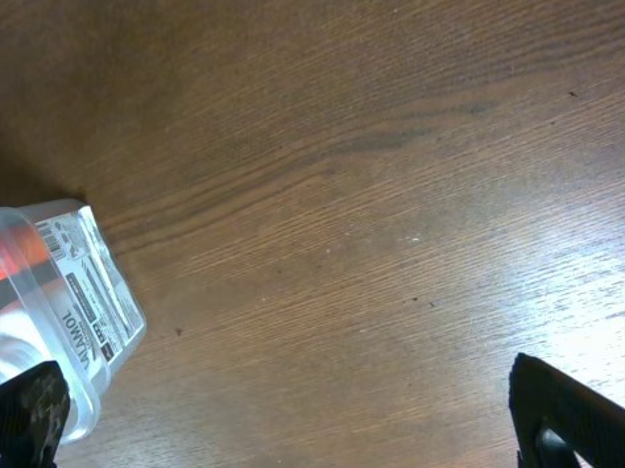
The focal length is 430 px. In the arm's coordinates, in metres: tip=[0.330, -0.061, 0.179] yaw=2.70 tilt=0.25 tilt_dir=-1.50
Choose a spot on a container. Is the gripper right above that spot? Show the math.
Container: pixel (52, 311)
Going straight down, the gripper lands at: (310, 223)
Gap right in the image ~ -0.127 m
Gap up in the image ~ -0.033 m
Image right, in the arm's axes = (cos(yaw), sin(yaw)) = (cos(2.70), sin(2.70)) = (-0.904, 0.427)
Image up, in the arm's axes = (-sin(yaw), cos(yaw)) = (-0.427, -0.904)
Move = gap right * image right + gap up * image up = -0.127 * (-0.904, 0.427) + (-0.033) * (-0.427, -0.904) = (0.129, -0.024) m
New position = tip + move = (0.330, -0.061) + (0.129, -0.024) = (0.459, -0.085) m
Length of the move = sqrt(0.129**2 + (-0.024)**2) = 0.131 m
Lined up (within 0.02 m)? 0.131 >= 0.02, so no
